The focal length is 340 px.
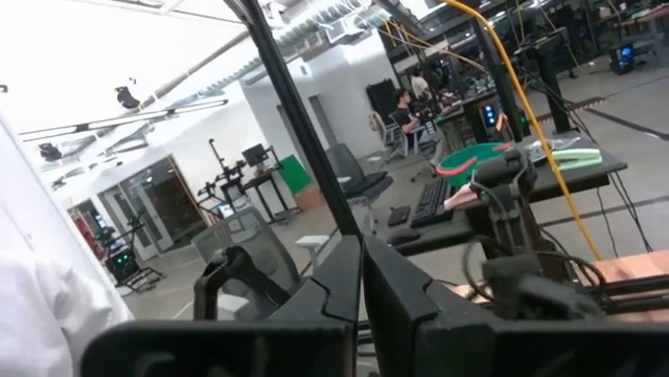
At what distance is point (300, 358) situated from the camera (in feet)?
0.115

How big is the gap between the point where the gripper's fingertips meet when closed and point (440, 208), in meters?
1.226

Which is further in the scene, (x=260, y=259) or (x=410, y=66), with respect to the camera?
(x=410, y=66)

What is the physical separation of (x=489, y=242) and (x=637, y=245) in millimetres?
1631

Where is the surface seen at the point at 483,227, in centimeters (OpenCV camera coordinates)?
(50.1, 12.0, 110.2)

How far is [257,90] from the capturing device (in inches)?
215.23

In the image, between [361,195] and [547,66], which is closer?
[547,66]

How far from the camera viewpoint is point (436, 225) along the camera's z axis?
48.19 inches

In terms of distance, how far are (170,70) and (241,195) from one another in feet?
6.929

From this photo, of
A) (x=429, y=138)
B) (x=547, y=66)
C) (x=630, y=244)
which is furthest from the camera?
(x=429, y=138)

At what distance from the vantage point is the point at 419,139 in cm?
478.0

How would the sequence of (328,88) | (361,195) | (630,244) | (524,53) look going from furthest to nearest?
(328,88)
(361,195)
(630,244)
(524,53)

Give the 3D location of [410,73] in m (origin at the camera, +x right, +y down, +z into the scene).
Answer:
(1.192, -1.774, 5.069)

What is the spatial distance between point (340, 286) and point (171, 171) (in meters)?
5.758

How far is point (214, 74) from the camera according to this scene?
513.4cm

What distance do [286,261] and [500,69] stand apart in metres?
1.676

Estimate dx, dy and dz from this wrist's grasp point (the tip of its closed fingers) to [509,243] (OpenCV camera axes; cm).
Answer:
(23.8, 5.4, 35.7)

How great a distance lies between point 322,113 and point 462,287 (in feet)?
15.575

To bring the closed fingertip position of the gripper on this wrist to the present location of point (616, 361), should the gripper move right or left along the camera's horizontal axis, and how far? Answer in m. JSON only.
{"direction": "right", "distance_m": 0.021}

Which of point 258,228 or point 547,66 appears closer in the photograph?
point 547,66

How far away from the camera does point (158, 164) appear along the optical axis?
519.8cm

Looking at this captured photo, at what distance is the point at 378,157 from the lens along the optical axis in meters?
5.433

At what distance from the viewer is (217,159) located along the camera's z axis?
5388 millimetres

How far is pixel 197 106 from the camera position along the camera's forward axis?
17.331ft

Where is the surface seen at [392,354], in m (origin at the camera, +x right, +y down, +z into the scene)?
(0.014, 0.038, 0.079)

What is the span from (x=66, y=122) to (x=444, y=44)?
494.5cm

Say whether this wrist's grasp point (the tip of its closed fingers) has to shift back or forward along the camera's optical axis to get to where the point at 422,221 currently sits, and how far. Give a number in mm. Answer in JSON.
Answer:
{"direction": "forward", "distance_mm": 1148}
